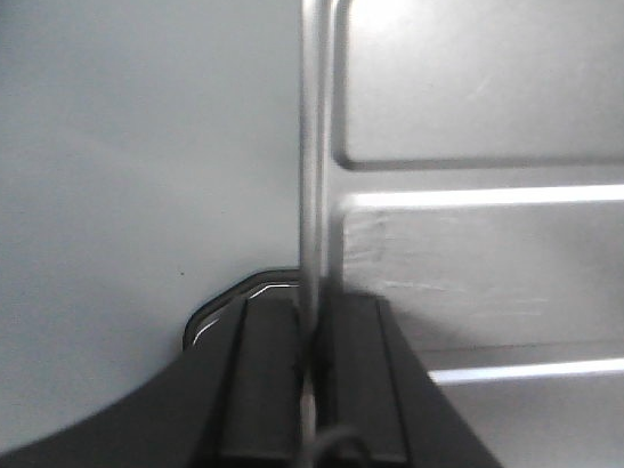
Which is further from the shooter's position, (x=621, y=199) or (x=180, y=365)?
(x=621, y=199)

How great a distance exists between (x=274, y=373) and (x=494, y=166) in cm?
6.2

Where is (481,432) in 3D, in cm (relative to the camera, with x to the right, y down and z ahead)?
(3.9, 4.6, 13.4)

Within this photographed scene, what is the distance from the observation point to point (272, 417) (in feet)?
0.255

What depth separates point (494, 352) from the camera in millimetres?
130

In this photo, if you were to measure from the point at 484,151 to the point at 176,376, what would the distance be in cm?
7.3

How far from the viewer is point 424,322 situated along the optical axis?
0.126 m

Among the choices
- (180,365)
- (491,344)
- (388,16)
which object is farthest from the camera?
(491,344)

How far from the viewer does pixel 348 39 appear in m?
0.106

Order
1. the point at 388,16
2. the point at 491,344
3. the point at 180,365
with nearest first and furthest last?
the point at 180,365
the point at 388,16
the point at 491,344

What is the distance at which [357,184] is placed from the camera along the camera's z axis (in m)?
0.112

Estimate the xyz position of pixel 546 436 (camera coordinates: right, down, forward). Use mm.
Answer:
(56, 48, 138)

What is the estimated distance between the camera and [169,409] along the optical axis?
0.237ft

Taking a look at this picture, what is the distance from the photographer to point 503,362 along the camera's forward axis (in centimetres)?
13.1

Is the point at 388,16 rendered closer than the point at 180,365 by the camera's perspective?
No

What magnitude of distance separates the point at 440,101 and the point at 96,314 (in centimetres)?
90.7

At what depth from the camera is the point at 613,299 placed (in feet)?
0.422

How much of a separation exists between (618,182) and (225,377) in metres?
0.089

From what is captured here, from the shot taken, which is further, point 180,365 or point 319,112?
point 319,112

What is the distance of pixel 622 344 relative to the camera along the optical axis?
0.134 meters

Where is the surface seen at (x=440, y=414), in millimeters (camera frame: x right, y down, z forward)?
(17, 24, 76)
